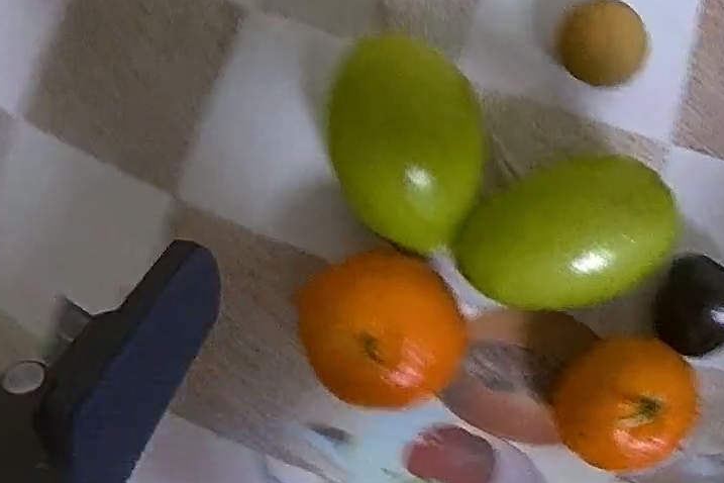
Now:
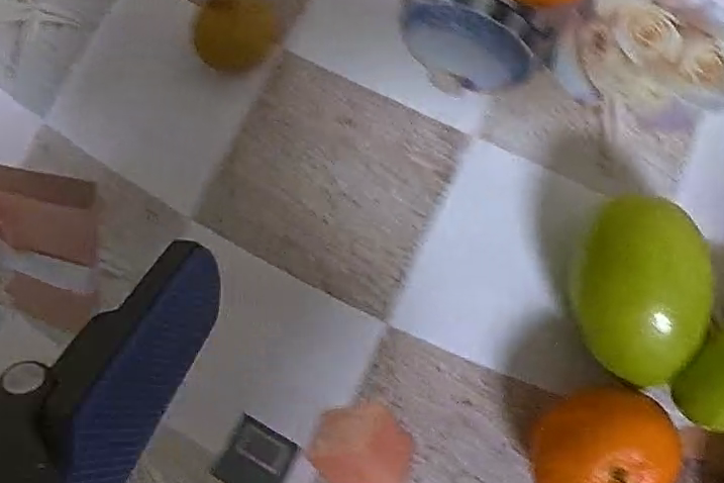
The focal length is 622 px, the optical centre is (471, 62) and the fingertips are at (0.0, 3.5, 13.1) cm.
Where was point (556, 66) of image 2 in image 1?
out of view
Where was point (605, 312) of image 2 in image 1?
[354, 166]
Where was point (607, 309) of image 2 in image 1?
[356, 163]
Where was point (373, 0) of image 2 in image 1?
out of view
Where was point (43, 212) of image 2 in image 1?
out of view
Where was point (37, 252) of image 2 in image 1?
out of view
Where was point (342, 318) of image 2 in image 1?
[137, 194]
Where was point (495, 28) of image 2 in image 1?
out of view
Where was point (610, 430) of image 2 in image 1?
[357, 293]
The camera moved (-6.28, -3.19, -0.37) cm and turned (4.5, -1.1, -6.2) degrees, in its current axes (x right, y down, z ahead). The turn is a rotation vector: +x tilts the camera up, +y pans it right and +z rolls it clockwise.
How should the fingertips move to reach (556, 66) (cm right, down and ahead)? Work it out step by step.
In image 1: out of view, so can't triangulate
Estimated depth ≈ 19.5 cm
Right of the camera = (x - centre x) * depth / focal length = (556 - 471) * 19.5 / 622 = 2.7 cm
Down from the camera = (y - centre y) * depth / focal length = (66 - 62) * 19.5 / 622 = 0.1 cm
From the fingertips = (right, down, depth) - fingertips = (2.7, 0.1, 19.5) - (0.0, 3.5, 13.1) = (2.7, -3.4, 6.4) cm
Is that point where the fingertips would close? no
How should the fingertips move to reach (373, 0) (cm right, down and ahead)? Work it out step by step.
In image 1: out of view, so can't triangulate
Estimated depth ≈ 19.8 cm
Right of the camera = (x - centre x) * depth / focal length = (373 - 471) * 19.8 / 622 = -3.1 cm
Down from the camera = (y - centre y) * depth / focal length = (0 - 62) * 19.8 / 622 = -2.0 cm
From the fingertips = (right, down, depth) - fingertips = (-3.1, -2.0, 19.8) - (0.0, 3.5, 13.1) = (-3.1, -5.5, 6.7) cm
Is that point where the fingertips would close? no
